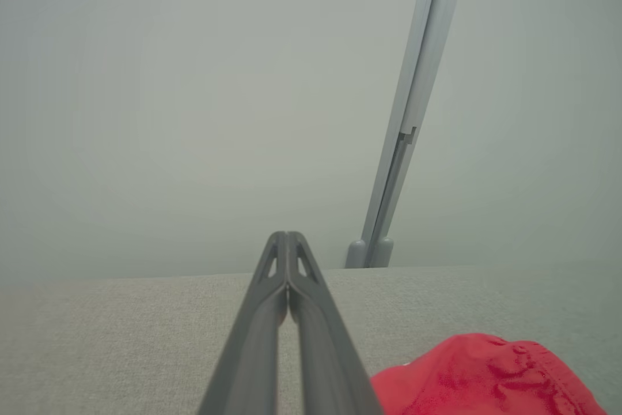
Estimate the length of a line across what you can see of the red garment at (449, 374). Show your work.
Real size ≈ 13.4 cm
Endpoints: (377, 374), (574, 374)
Size in pixels = 574 − 377 = 197 px
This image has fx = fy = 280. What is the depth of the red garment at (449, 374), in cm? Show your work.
Depth = focal length × real size ÷ size in pixels = 280 × 13.4 ÷ 197 = 19.0 cm
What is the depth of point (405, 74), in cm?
50.3
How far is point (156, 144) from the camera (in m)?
0.478
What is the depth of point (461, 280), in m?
0.358
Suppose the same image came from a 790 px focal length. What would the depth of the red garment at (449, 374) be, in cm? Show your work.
Depth = focal length × real size ÷ size in pixels = 790 × 13.4 ÷ 197 = 53.7 cm
